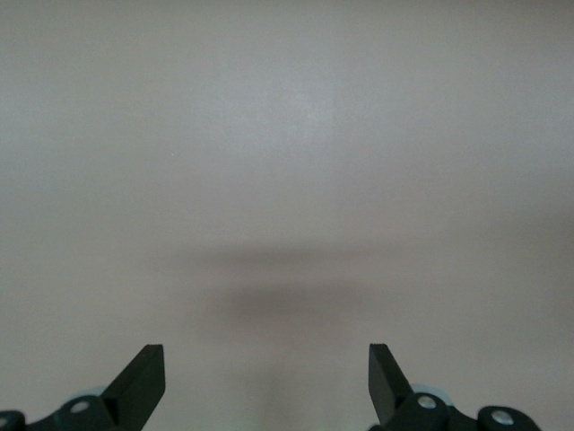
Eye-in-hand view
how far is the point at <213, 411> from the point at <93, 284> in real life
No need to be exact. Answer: approx. 32 cm
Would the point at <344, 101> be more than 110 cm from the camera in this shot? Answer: no
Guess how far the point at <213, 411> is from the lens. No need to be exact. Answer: approx. 65 cm
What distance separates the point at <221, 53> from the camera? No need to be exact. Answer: approx. 54 cm
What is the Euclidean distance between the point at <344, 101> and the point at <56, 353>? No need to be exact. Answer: approx. 68 cm
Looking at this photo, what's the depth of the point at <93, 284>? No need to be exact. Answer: approx. 61 cm
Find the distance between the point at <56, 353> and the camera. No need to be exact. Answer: approx. 63 cm
